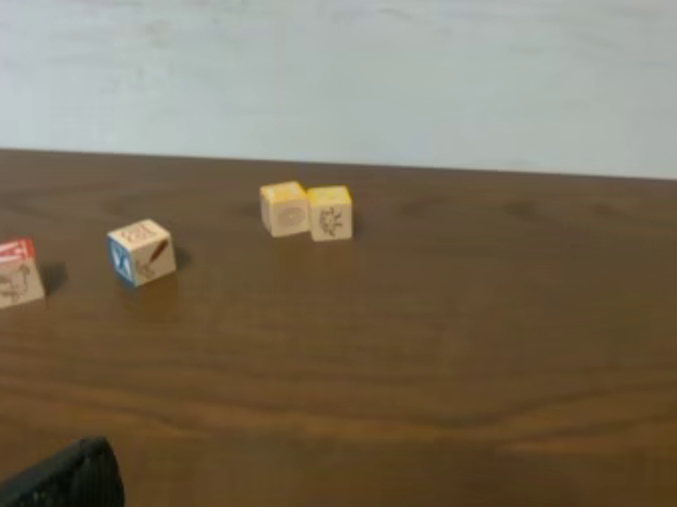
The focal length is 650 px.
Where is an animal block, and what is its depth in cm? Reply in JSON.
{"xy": [142, 254], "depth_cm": 41.2}
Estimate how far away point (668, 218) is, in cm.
53.6
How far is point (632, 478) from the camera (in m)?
0.30
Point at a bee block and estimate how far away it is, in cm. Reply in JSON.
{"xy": [4, 262], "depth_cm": 38.5}
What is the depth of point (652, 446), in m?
0.32
